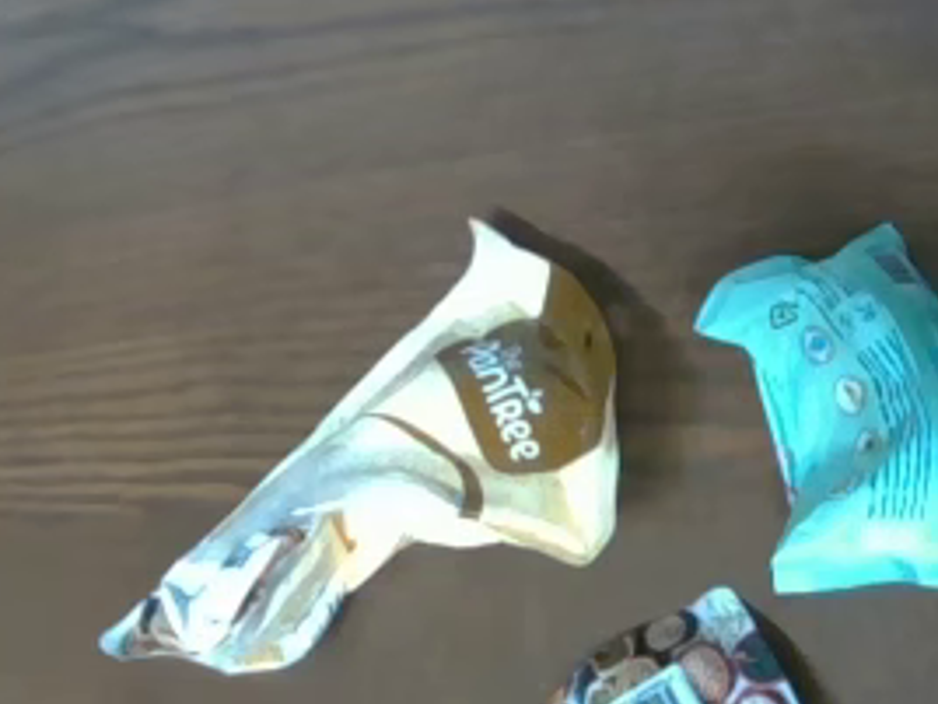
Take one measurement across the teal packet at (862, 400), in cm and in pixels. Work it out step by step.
Real size ≈ 10.2 cm
Edge pixels: (821, 261), (918, 583)
Size in pixels = √((918 − 821)² + (583 − 261)²) = 336 px
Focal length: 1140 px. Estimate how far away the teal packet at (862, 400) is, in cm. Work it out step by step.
Distance from the camera = focal length × real size / size in pixels = 1140 × 10.2 / 336 = 34.6 cm
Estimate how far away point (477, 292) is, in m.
0.433
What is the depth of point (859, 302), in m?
0.343
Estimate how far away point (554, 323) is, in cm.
40.0
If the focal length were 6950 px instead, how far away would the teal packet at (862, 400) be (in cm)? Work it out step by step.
Distance from the camera = focal length × real size / size in pixels = 6950 × 10.2 / 336 = 211.0 cm
